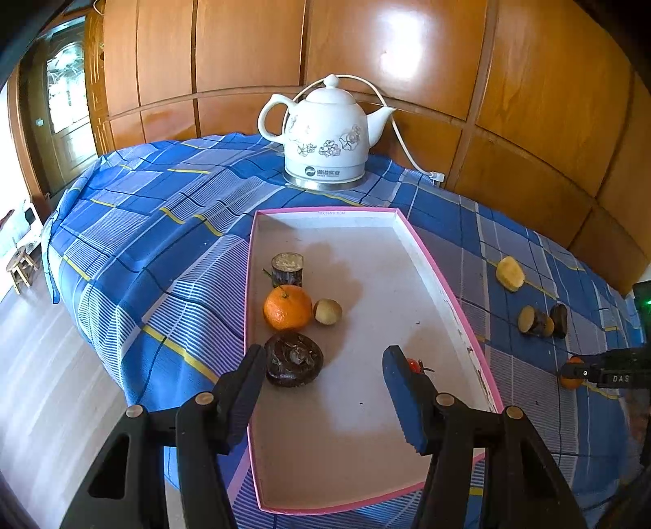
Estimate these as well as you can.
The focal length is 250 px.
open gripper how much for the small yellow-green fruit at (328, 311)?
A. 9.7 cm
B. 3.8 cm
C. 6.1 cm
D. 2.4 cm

D

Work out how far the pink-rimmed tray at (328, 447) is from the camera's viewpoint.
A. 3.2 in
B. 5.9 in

B

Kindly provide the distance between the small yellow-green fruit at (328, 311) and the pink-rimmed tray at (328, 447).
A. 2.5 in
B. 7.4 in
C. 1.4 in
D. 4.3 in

D

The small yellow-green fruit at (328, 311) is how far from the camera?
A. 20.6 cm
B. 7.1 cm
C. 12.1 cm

A

